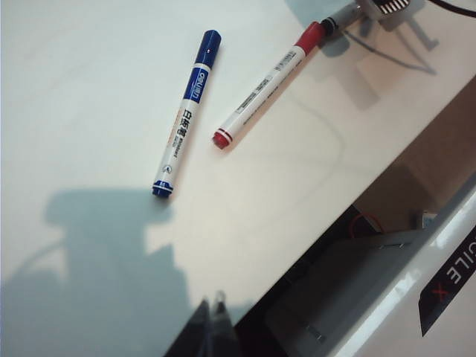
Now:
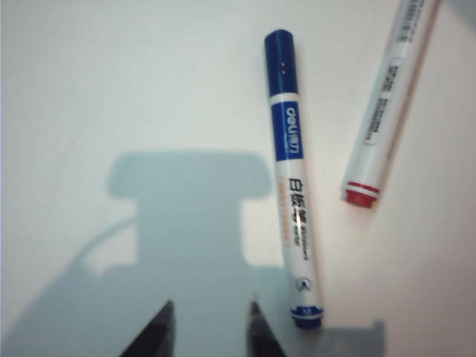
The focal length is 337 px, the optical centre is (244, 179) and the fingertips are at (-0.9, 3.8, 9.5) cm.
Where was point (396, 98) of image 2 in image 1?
[260, 95]
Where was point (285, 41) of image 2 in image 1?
[215, 37]
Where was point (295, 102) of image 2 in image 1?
[207, 71]
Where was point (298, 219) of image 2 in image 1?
[180, 133]
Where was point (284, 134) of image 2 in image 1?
[193, 86]
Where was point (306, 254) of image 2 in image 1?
[176, 154]
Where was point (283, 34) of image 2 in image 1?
[216, 33]
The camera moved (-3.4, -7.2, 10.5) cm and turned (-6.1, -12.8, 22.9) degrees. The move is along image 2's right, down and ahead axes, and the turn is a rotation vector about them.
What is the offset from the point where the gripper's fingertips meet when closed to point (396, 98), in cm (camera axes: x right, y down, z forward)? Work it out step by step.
In image 1: (260, 95)
Lens distortion: small
Without the rotation = (260, 95) rotated by (6.1, 12.8, -22.9) degrees = (293, 39)
Shift in x = 293 − 396 = -103 px
Pixels from centre = 293 − 244 = 49 px
Depth = (focal length × move right − pixels from centre × move ahead) / shift = (337 × (-3.4) − 49 × 10.5) / (-103) = (-1145.8 − 514.5) / (-103) = -1660.3 / (-103) = 16.1 cm
Right of the camera = (x − centre x) × depth / focal length = (396 − 244) × 16.1 / 337 = 7.3 cm
Down from the camera = (y − centre y) × depth / focal length = (98 − 179) × 16.1 / 337 = -3.9 cm
Offset = (right, down, depth) − fingertips = (7.3, -3.9, 16.1) − (-0.9, 3.8, 9.5) = (8.2, -7.7, 6.6) cm
If I closed now, would that point be between the fingertips? no
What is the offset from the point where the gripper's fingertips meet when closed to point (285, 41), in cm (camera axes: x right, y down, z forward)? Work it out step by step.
In image 1: (215, 37)
Lens distortion: small
Without the rotation = (215, 37) rotated by (6.1, 12.8, -22.9) degrees = (227, 4)
Shift in x = 227 − 285 = -58 px
Pixels from centre = 227 − 244 = -17 px
Depth = (focal length × move right − pixels from centre × move ahead) / shift = (337 × (-3.4) − (-17) × 10.5) / (-58) = (-1145.8 − (-178.5)) / (-58) = -967.3 / (-58) = 16.7 cm
Right of the camera = (x − centre x) × depth / focal length = (285 − 244) × 16.7 / 337 = 2.0 cm
Down from the camera = (y − centre y) × depth / focal length = (41 − 179) × 16.7 / 337 = -6.8 cm
Offset = (right, down, depth) − fingertips = (2.0, -6.8, 16.7) − (-0.9, 3.8, 9.5) = (2.9, -10.6, 7.2) cm
If I closed now, would that point be between the fingertips? no
